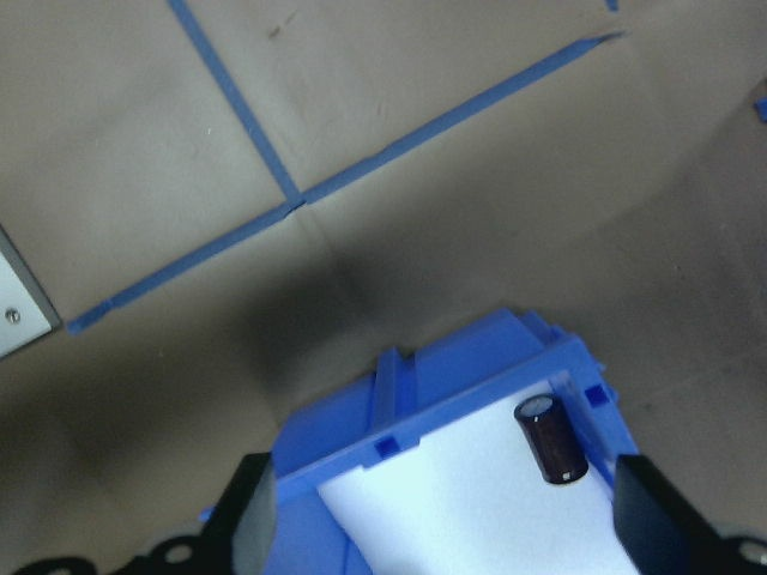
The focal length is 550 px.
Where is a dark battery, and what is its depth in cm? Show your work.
Pixel: (542, 413)
Opposite edges: (532, 396), (572, 482)
Span in the image = √((572 − 532)² + (482 − 396)²) = 95 px
Real span ≈ 5.7 cm
Distance = focal length × real span / span in the image = 550 × 5.7 / 95 = 33.0 cm
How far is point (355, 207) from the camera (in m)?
0.372
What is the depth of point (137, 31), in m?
0.357
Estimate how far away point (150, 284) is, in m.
0.387
